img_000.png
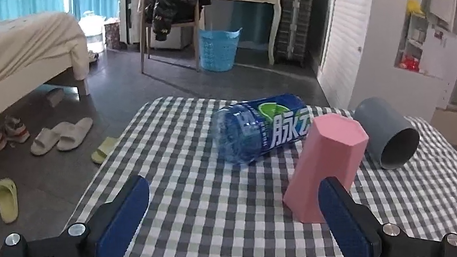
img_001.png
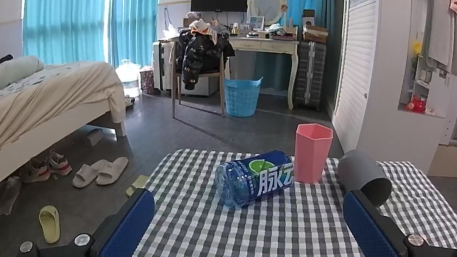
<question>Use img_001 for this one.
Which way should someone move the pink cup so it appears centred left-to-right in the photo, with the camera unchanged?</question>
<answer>left</answer>
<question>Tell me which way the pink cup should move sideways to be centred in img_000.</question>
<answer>left</answer>
